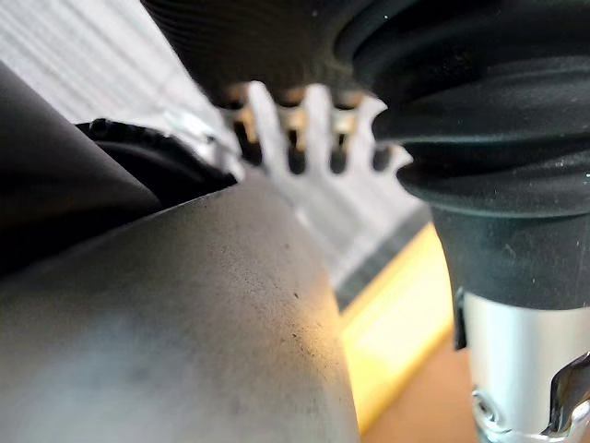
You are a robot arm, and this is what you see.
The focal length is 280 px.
What distance is the spot at (x=274, y=223) from the camera at? Tell me briefly.
Along the camera's viewing axis, the spot at (x=274, y=223) is 11.0 centimeters out.
What distance is the spot at (x=68, y=46) from the camera at? Tell me briefly.
Along the camera's viewing axis, the spot at (x=68, y=46) is 43.9 centimeters out.
What distance is the spot at (x=204, y=248) from the camera at? Tell me briefly.
Along the camera's viewing axis, the spot at (x=204, y=248) is 7.1 centimeters out.
What distance is the spot at (x=551, y=401) from the camera at? Tell me briefly.
Along the camera's viewing axis, the spot at (x=551, y=401) is 6.8 centimeters out.
